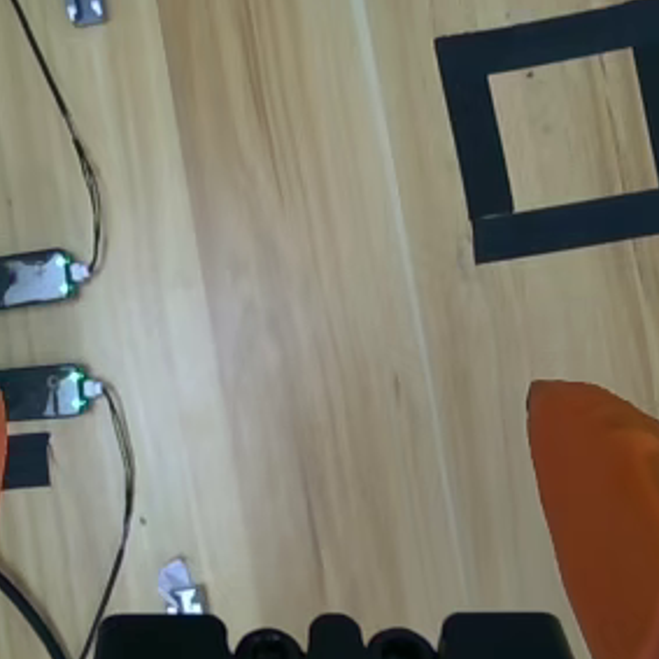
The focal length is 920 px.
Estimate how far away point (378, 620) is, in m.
0.403
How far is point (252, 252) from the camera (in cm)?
40.9
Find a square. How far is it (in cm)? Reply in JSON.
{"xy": [643, 29], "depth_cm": 39.3}
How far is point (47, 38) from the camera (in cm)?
41.7
